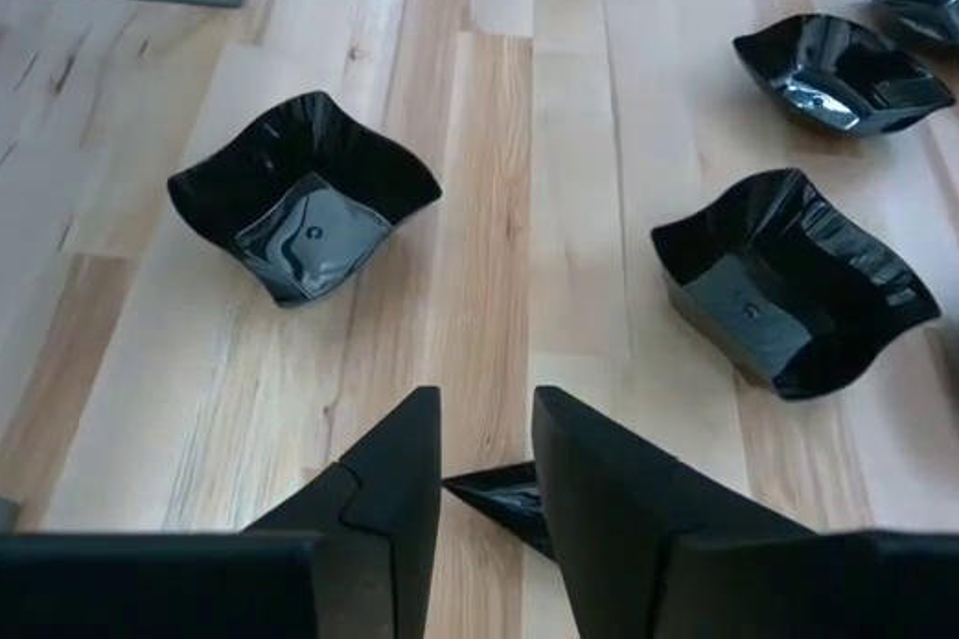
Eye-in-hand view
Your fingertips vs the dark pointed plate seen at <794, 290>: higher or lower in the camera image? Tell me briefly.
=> The fingertips are lower in the camera image.
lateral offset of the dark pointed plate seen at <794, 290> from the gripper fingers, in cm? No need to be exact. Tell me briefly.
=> 15 cm to the right, approximately.
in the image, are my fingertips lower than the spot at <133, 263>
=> Yes.
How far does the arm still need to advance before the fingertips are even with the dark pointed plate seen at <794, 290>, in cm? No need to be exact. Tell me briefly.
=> Around 16 cm to go.
